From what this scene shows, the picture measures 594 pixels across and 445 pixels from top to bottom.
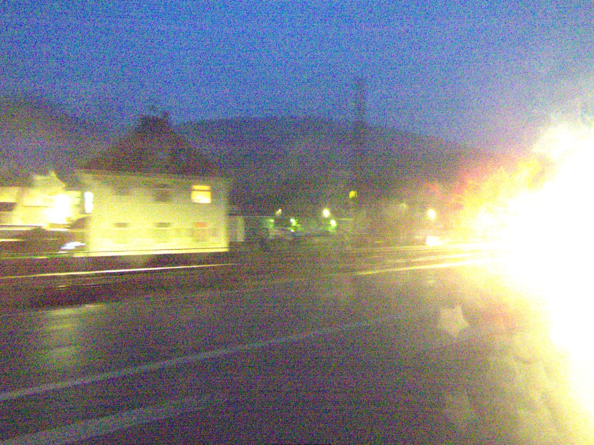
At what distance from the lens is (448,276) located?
10275mm

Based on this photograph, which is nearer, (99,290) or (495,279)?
(99,290)

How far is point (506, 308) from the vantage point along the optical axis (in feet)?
21.5

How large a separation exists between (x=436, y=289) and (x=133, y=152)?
3292 centimetres

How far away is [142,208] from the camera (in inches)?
1330

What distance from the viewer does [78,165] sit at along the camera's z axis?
1207 inches

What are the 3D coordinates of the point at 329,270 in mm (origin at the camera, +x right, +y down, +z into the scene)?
(1014, 1457, 11504)

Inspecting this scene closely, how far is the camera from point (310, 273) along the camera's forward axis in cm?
1109

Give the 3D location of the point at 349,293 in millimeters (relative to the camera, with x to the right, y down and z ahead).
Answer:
(1120, 1450, 7680)

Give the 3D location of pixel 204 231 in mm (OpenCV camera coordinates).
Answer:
(-9251, 884, 36838)

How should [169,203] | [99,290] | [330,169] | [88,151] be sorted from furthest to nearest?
[169,203] > [88,151] > [330,169] > [99,290]

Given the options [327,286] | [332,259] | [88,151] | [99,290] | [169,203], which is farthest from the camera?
[169,203]

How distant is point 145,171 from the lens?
109 feet

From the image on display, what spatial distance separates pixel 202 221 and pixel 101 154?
34.4 feet

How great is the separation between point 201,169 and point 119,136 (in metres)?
7.85

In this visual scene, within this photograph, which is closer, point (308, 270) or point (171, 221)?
point (308, 270)

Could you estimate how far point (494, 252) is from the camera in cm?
1900

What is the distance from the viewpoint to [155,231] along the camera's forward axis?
1364 inches

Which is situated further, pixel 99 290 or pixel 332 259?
pixel 332 259

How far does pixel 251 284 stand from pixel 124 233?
28.5 meters

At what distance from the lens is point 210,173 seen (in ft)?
118

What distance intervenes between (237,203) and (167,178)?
798 centimetres

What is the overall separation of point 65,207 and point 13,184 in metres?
7.09
